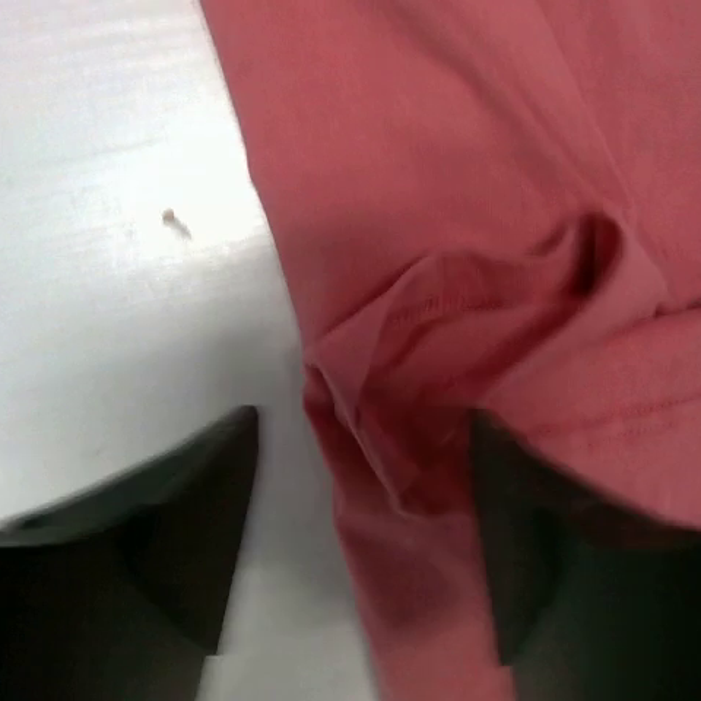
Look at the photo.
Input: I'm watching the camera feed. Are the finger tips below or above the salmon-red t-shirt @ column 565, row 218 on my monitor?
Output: below
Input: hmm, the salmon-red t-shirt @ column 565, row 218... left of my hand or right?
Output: right
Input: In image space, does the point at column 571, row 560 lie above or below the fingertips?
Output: below
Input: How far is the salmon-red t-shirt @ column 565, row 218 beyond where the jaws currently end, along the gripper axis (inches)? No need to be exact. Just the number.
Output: 3
